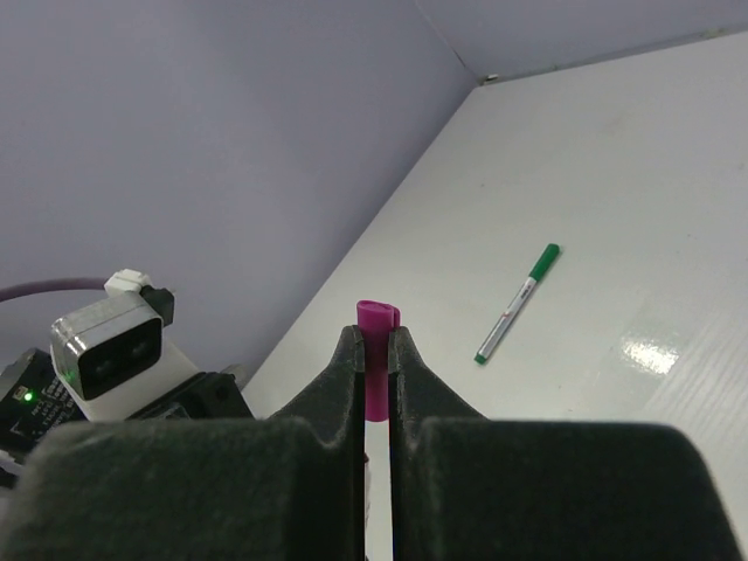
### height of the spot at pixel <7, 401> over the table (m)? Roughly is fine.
About 0.31 m.

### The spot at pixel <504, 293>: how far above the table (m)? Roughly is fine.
About 0.00 m.

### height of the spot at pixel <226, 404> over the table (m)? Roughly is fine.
About 0.23 m.

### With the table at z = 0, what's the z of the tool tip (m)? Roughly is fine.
About 0.24 m.

